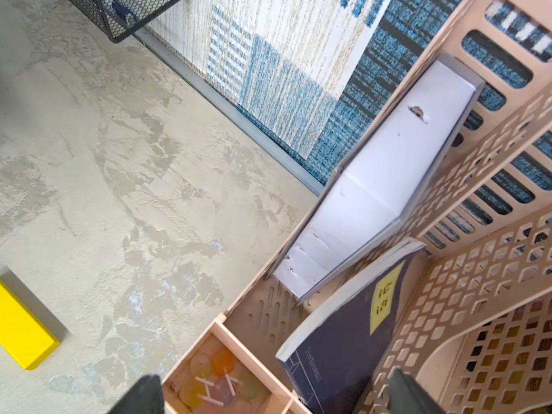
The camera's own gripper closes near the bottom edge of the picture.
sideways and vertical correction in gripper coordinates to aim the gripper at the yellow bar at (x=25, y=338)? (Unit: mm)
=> You'd move 230 millimeters left and 133 millimeters down.
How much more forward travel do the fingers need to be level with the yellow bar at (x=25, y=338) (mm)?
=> The yellow bar at (x=25, y=338) is 150 millimeters ahead.
